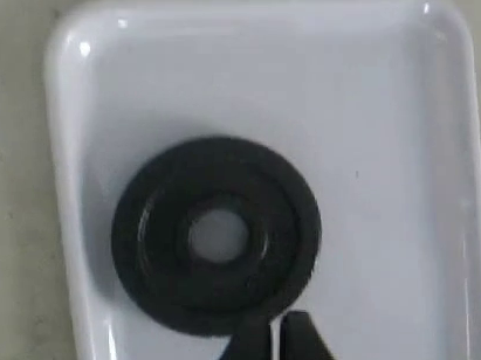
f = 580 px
> For the part of the white tray at (404, 175) to be kept by the crop, which half of the frame should be trimmed off, left or right?
left
> Does a rightward nudge carry the white tray at (404, 175) toward the centre or away from the centre of the image?
away from the centre
